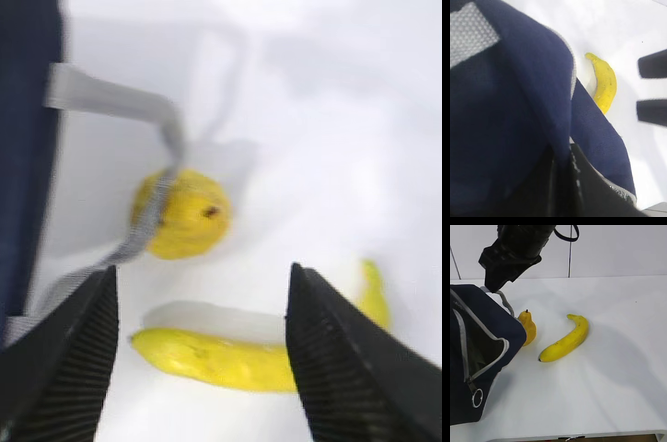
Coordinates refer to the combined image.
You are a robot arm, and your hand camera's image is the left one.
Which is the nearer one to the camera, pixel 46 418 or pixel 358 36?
pixel 46 418

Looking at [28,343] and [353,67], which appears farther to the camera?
[353,67]

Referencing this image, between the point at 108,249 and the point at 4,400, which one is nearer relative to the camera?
the point at 4,400

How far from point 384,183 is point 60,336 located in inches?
11.70

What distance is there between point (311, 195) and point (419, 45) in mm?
144

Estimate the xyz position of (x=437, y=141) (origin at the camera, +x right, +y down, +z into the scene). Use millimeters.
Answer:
(159, -59, 338)

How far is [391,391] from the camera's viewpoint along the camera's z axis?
0.069 m

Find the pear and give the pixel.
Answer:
[181,213]

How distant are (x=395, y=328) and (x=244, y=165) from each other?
15.8 centimetres

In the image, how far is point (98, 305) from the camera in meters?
0.100

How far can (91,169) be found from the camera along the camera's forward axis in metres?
0.361

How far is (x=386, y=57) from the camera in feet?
1.155

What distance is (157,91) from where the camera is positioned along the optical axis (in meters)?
0.365

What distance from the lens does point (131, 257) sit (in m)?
0.334

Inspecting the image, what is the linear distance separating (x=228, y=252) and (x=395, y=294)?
12.1 centimetres

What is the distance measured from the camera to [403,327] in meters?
0.320

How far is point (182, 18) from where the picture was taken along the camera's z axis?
375mm

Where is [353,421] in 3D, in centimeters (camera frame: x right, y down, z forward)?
(2.2, 3.4, 7.8)
